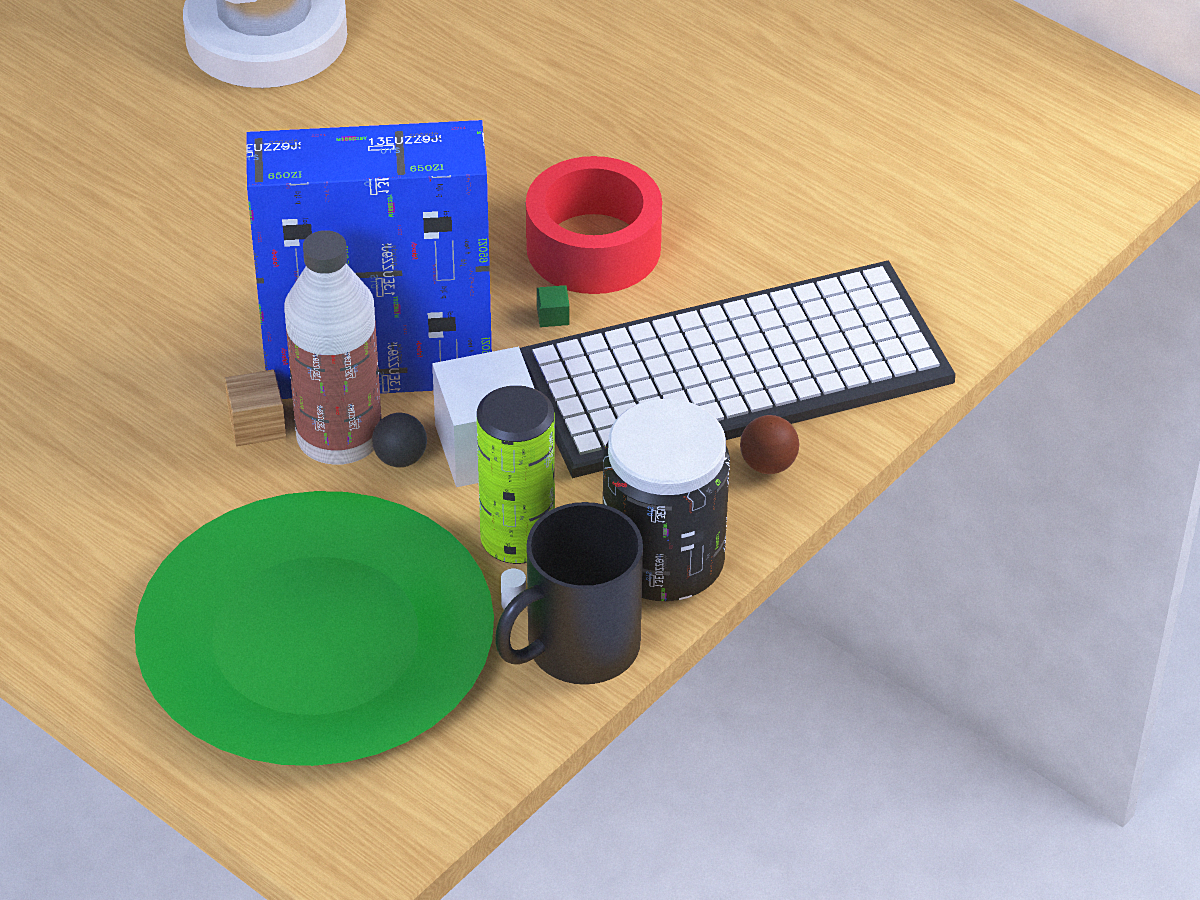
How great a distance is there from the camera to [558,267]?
7.957 ft

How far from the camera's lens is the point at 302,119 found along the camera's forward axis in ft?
8.44

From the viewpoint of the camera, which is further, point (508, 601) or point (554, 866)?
point (554, 866)

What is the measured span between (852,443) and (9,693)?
0.63 meters

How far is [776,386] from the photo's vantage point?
7.705ft

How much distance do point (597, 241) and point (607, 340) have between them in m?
0.08

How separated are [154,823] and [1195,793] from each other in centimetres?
107.4

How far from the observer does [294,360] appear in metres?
2.25

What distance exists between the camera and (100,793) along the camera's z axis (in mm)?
3281

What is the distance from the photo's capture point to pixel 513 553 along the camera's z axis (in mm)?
2233

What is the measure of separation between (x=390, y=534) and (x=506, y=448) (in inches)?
5.53

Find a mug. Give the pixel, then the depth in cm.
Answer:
(579, 615), 211.9 cm

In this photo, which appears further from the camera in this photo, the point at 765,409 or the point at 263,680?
the point at 765,409

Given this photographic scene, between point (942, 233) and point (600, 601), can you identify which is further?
point (942, 233)

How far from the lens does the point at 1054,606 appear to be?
122.97 inches

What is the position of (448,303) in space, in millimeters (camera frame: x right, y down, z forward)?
(-110, -106, 2298)

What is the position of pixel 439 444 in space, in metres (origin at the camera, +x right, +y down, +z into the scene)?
(-0.118, -0.004, 2.326)

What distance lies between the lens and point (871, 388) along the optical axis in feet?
7.70
